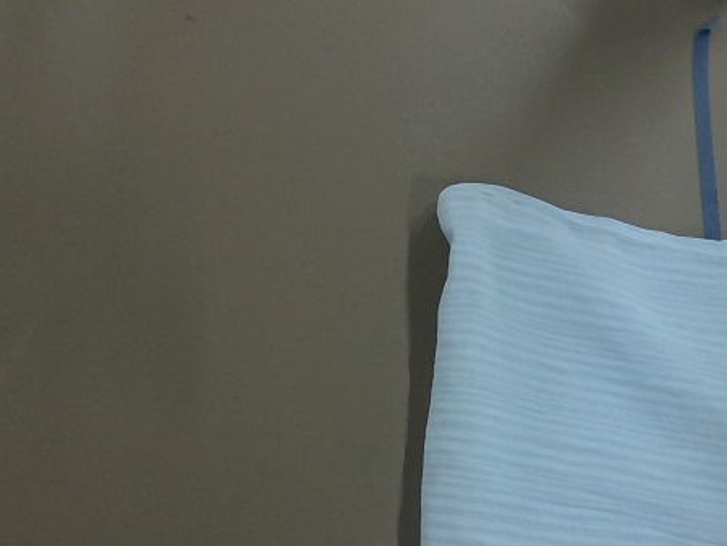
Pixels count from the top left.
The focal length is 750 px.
### Looking at this photo, is the spot at pixel (x=403, y=98) farther from the camera than the spot at pixel (x=180, y=375)?
Yes.

### Estimate the camera's range to the spot at pixel (x=382, y=28). [centimeters] Digits only.
38.8

### How much is the distance from the spot at pixel (x=180, y=375) to the spot at pixel (x=382, y=28)? [centimeters] Digits only.
20.4

### Camera-to-spot at pixel (x=334, y=72) range? [centimeters] Digits only.
37.2

